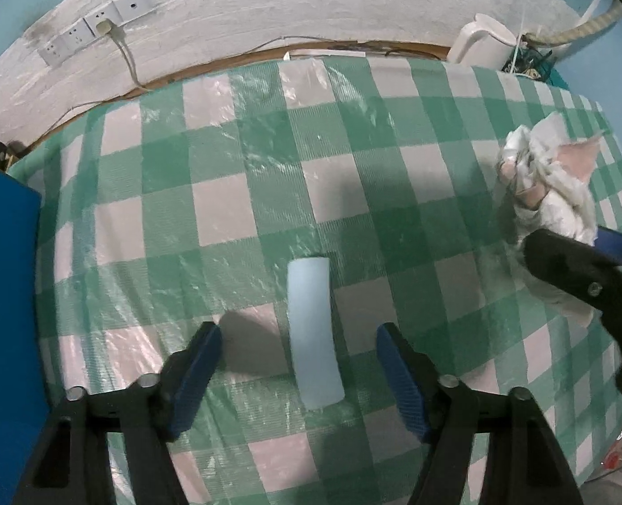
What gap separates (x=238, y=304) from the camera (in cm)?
12.7

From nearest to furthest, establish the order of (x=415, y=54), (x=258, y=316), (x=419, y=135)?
(x=258, y=316) → (x=419, y=135) → (x=415, y=54)

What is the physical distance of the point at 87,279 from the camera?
11.2 cm

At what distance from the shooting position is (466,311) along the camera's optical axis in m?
0.140

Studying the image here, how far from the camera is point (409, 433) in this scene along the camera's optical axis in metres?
0.122

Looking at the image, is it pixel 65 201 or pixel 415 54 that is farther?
pixel 415 54

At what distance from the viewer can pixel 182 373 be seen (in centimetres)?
7.5

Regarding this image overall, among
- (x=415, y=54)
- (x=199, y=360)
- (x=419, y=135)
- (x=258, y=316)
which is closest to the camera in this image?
(x=199, y=360)

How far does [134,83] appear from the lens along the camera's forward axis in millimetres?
546

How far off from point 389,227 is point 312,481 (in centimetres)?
14.8

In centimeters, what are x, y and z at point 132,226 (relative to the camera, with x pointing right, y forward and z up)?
(-9.5, 12.4, 1.4)

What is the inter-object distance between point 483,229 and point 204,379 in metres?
0.173

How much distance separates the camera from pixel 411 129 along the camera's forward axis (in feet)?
0.491

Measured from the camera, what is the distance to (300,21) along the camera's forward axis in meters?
0.507

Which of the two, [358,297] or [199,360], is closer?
[199,360]

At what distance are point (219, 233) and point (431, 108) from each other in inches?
6.09

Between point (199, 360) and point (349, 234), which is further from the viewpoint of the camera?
point (349, 234)

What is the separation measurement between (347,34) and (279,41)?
184 millimetres

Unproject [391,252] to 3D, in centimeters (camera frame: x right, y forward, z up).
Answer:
(4.3, 14.2, 0.0)

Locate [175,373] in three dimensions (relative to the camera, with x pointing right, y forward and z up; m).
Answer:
(-0.043, 0.075, -0.039)

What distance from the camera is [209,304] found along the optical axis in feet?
0.408

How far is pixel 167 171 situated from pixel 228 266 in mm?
65

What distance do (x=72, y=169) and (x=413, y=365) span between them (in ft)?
0.750
